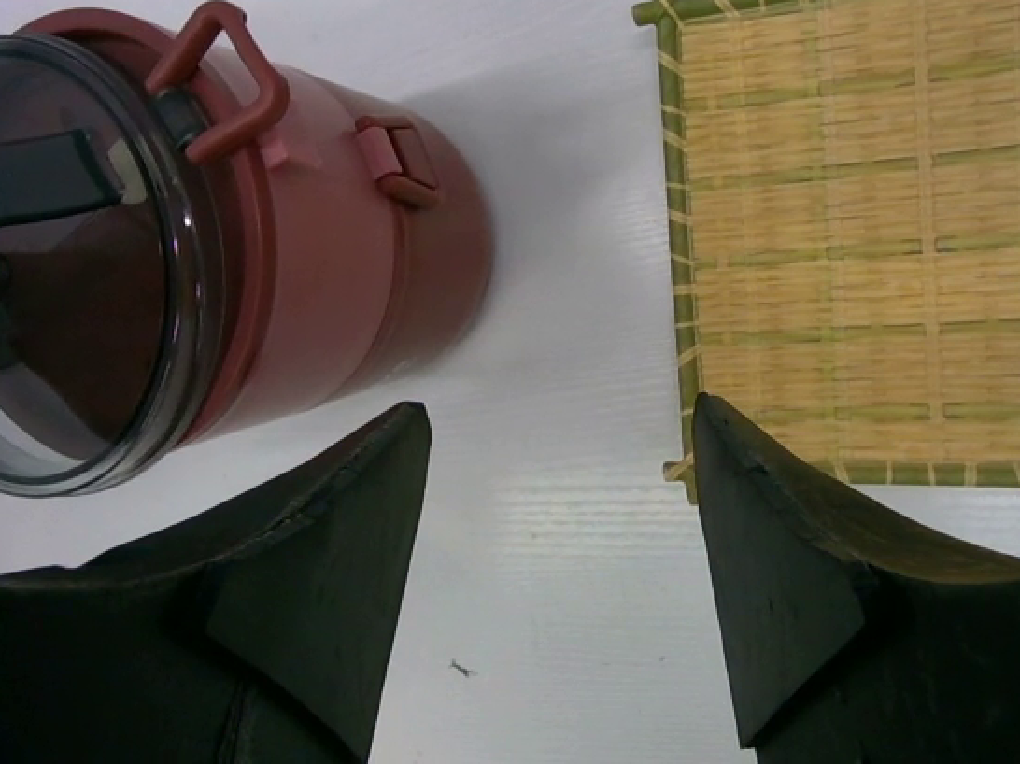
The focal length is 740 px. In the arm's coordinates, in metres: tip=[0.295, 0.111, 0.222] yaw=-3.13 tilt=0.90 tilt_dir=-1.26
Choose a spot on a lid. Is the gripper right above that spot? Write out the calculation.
Lid: pixel (101, 230)
Going straight down, the gripper lands at: (721, 351)
Gap right in the picture ≈ -0.144 m
Gap up in the picture ≈ 0.045 m
Picture right, in the arm's axes = (cos(yaw), sin(yaw)) = (cos(-3.13), sin(-3.13)) = (-1.000, -0.012)
Picture up, in the arm's axes = (-sin(yaw), cos(yaw)) = (0.012, -1.000)
Move = gap right · picture right + gap up · picture up = -0.144 · (-1.000, -0.012) + 0.045 · (0.012, -1.000) = (0.145, -0.043) m
Goal = tip + move = (0.295, 0.111) + (0.145, -0.043) = (0.440, 0.068) m
Length of the move = √(0.145² + (-0.043)²) = 0.151 m
Lined up (within 0.02 m)? 0.151 ≥ 0.02, so no
